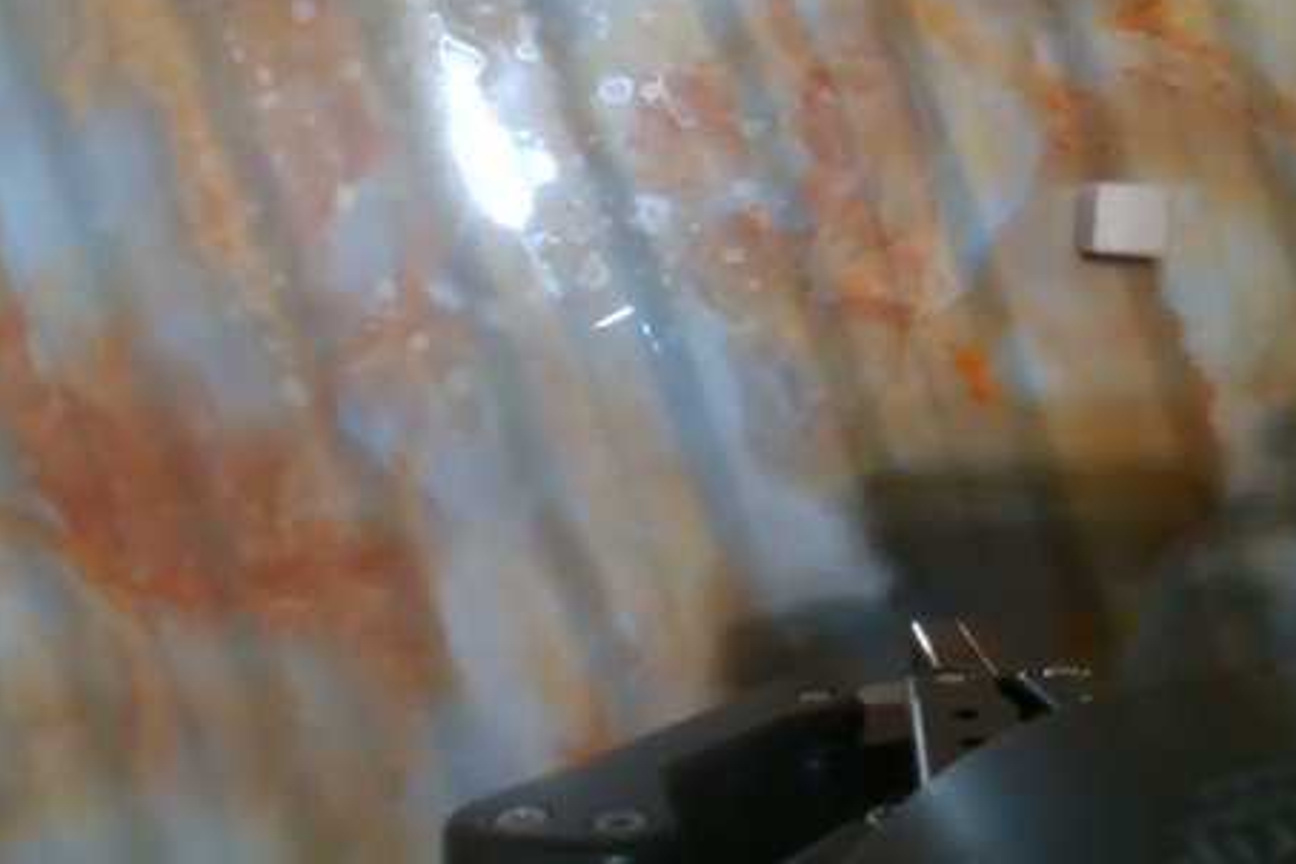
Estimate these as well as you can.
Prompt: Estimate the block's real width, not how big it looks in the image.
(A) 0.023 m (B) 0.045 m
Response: A

